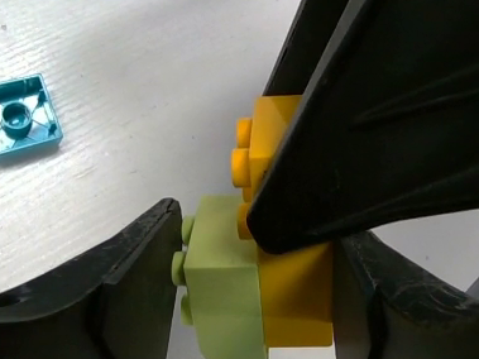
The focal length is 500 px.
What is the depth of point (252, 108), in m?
0.30
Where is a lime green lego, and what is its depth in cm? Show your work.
Position in the image: (221, 304)
Edges: (187, 293), (258, 286)
Span in the image = sqrt((258 - 187)**2 + (293 - 286)**2) = 71 px
Physical span ~ 1.9 cm
Distance = focal length * physical span / span in the image = 500 * 1.9 / 71 = 13.4 cm
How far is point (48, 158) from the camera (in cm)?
24.7
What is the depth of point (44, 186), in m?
0.24
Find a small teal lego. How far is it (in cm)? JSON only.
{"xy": [17, 118], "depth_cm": 23.4}
